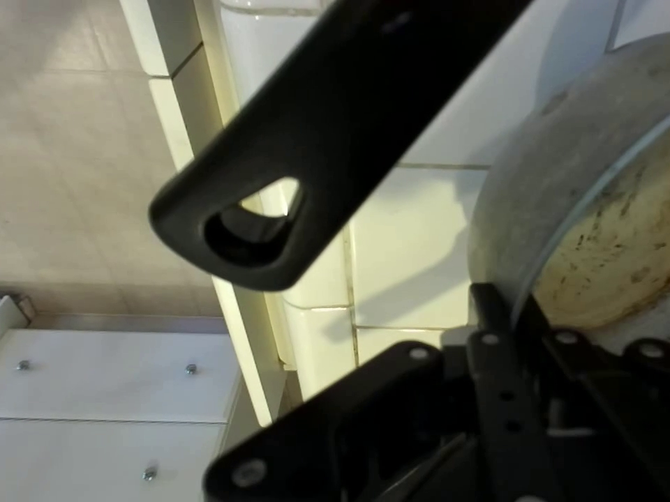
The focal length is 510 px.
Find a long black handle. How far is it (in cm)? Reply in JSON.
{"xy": [328, 126], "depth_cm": 9.0}
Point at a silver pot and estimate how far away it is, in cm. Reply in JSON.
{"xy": [663, 213], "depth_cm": 21.6}
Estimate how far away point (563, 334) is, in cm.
13.2
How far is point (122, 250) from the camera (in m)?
1.549
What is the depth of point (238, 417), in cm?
147.3
